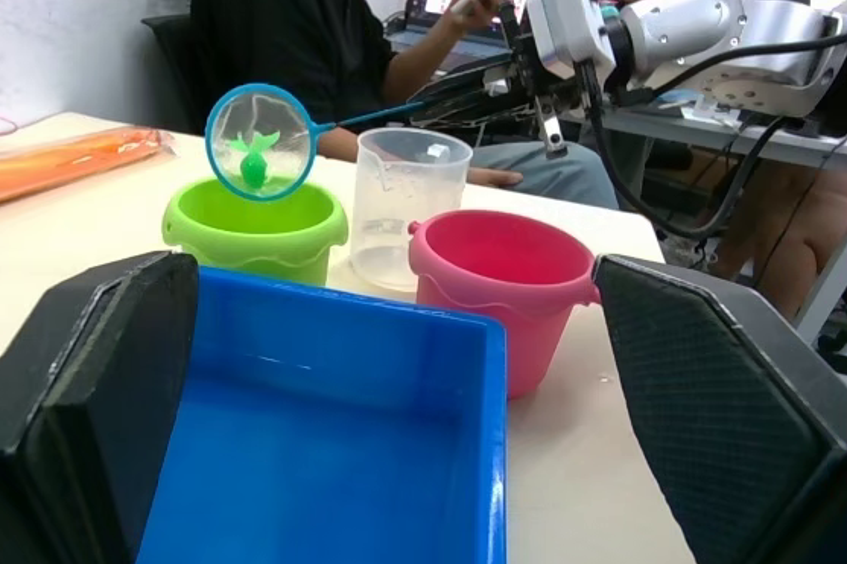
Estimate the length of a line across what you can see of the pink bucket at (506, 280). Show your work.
Actual span: about 10.5 cm
Edge pixels: (442, 215), (561, 335)
Span in the image = sqrt((561 - 442)^2 + (335 - 215)^2) = 169 px
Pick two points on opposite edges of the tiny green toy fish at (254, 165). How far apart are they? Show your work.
Actual span: about 3.6 cm
Edge pixels: (254, 133), (254, 189)
Span in the image = 189 - 133 = 56 px
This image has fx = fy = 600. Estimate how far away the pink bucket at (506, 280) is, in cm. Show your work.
Depth = focal length * actual span / span in the image = 600 * 10.5 / 169 = 37.3 cm
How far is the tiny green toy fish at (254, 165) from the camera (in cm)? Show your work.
Depth = focal length * actual span / span in the image = 600 * 3.6 / 56 = 38.6 cm
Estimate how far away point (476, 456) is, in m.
0.243
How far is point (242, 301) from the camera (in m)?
0.331
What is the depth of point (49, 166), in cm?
61.9
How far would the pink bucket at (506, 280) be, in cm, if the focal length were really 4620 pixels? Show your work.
Depth = focal length * actual span / span in the image = 4620 * 10.5 / 169 = 287.0 cm
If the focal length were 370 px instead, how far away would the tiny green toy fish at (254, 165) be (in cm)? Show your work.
Depth = focal length * actual span / span in the image = 370 * 3.6 / 56 = 23.8 cm
